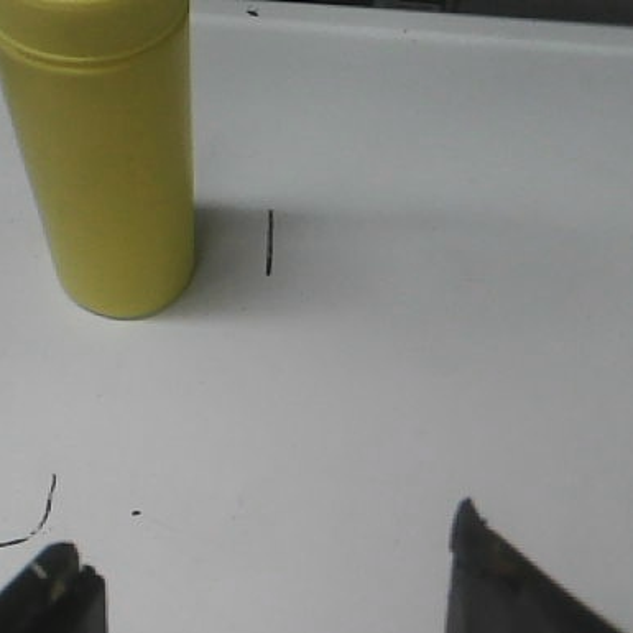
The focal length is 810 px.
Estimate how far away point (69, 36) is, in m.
0.224
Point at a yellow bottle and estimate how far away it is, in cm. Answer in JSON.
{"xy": [91, 69], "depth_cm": 23.4}
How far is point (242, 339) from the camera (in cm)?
36.0
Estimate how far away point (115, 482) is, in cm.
32.5
